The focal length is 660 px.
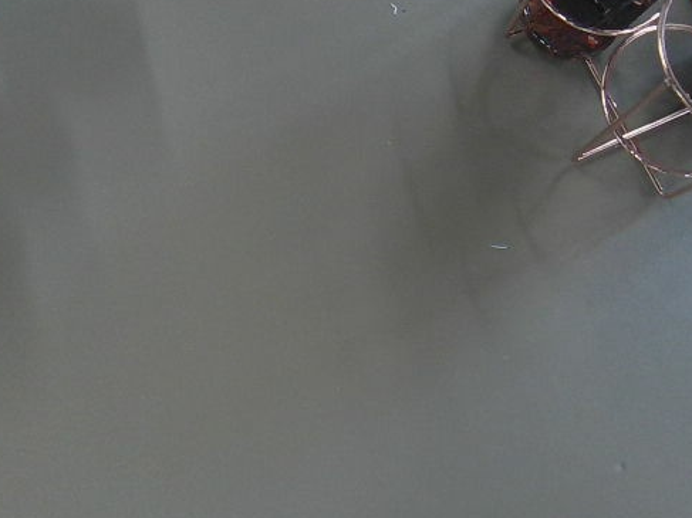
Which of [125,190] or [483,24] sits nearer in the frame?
[125,190]

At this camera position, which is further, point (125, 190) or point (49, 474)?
point (125, 190)

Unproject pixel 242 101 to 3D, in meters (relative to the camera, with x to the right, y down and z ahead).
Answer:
(-0.062, -0.095, 0.396)

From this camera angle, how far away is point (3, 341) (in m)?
0.363

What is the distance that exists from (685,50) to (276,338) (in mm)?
314

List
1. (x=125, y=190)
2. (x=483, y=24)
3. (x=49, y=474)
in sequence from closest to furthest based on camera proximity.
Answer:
(x=49, y=474) → (x=125, y=190) → (x=483, y=24)

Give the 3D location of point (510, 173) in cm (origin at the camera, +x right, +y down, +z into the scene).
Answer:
(9.9, -5.1, 39.8)

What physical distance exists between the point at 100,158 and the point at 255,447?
188 millimetres

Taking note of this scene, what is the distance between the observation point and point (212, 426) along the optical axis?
36.1 cm

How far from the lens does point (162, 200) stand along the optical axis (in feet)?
1.254

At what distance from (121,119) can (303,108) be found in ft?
0.352

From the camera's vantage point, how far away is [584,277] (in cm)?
38.9

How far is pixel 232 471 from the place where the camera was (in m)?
0.358

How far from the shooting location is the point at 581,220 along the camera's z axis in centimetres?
39.6

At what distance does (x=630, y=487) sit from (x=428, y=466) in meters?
0.114

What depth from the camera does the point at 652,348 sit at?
1.260 ft

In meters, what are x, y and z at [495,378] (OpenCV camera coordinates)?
(0.085, 0.068, 0.375)

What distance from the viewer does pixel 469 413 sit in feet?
1.217

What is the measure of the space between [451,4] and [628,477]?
301 millimetres

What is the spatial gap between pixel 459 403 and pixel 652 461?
0.373 feet

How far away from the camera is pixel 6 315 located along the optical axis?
1.199ft

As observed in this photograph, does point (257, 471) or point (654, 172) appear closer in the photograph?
point (257, 471)

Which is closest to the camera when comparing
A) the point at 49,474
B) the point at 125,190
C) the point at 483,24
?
the point at 49,474
